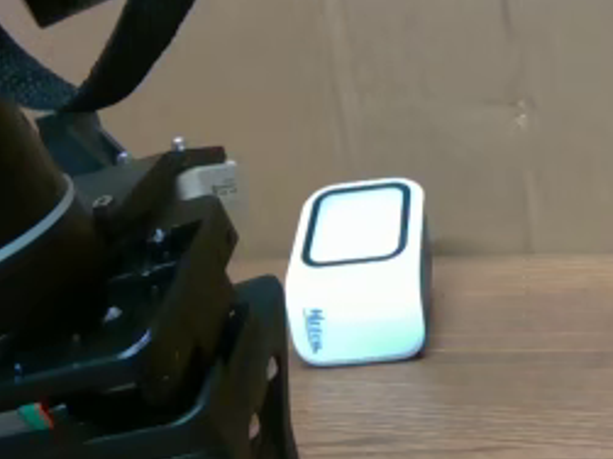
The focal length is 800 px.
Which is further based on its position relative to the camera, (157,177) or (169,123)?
(169,123)

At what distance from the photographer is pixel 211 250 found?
0.669 ft

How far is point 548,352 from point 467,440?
100 mm

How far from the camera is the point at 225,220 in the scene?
216 mm

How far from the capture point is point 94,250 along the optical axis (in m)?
0.195

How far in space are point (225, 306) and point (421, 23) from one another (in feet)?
1.483

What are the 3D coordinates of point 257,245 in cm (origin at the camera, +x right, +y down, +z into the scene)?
(-4.2, 1.6, 76.1)

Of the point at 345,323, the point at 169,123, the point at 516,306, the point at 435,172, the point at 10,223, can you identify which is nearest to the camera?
the point at 10,223

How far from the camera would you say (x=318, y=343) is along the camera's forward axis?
1.710 ft

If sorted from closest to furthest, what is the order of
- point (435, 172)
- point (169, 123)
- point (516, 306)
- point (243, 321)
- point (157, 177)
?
point (243, 321) → point (157, 177) → point (516, 306) → point (435, 172) → point (169, 123)

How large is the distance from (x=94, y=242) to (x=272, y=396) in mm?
64

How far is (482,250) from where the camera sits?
0.656m

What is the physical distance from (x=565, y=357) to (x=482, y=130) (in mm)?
215

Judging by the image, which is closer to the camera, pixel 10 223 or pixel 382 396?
pixel 10 223

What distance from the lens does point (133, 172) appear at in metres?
0.242

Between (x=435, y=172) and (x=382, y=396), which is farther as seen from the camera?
(x=435, y=172)

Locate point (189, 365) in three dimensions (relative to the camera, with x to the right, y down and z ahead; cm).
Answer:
(-2.5, 3.0, 18.1)

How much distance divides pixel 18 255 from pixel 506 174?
19.56 inches

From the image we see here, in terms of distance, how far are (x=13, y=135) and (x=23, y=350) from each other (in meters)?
0.046

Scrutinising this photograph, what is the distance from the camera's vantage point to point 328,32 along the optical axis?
25.41 inches

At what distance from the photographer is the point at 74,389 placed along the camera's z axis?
0.169m

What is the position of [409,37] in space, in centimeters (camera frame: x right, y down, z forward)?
(8.1, -14.6, 61.6)

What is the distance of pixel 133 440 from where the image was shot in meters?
0.174
